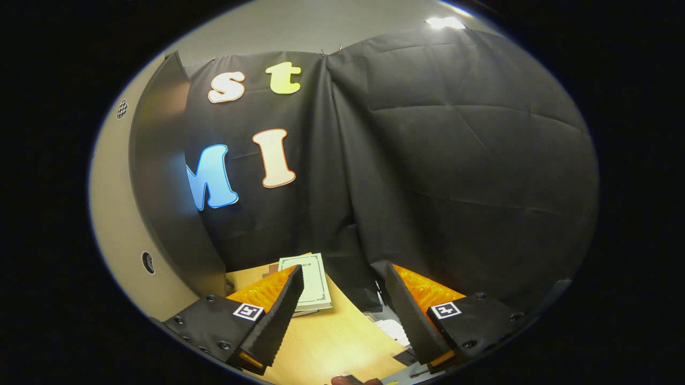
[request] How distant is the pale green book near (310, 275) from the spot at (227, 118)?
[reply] Approx. 80.7 cm
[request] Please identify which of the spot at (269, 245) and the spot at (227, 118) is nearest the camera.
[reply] The spot at (227, 118)
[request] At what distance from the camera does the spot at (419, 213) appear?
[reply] Approx. 59.3 cm
